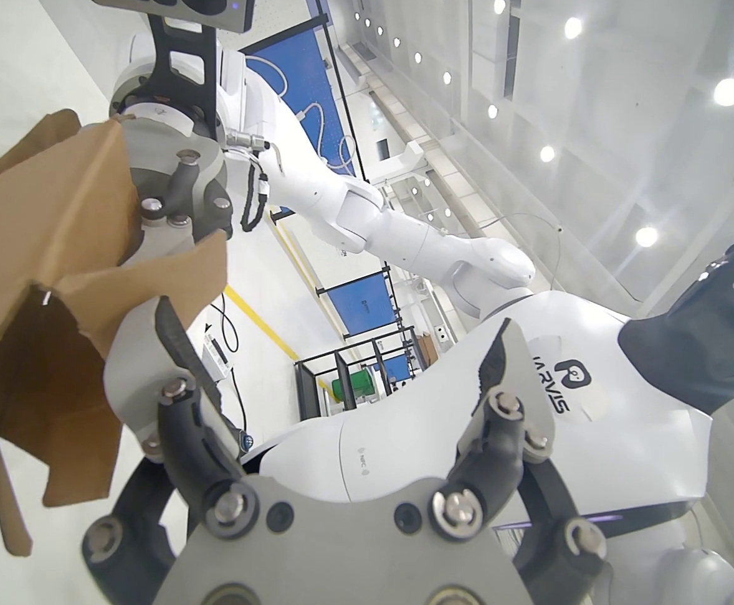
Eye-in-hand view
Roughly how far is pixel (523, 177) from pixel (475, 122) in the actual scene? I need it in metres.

1.340

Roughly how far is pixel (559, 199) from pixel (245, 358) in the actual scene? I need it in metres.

4.737

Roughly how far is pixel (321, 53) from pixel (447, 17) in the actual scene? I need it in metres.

3.899

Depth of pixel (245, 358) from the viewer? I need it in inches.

70.1

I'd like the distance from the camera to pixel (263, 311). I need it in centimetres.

228.0

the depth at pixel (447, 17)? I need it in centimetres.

462.9

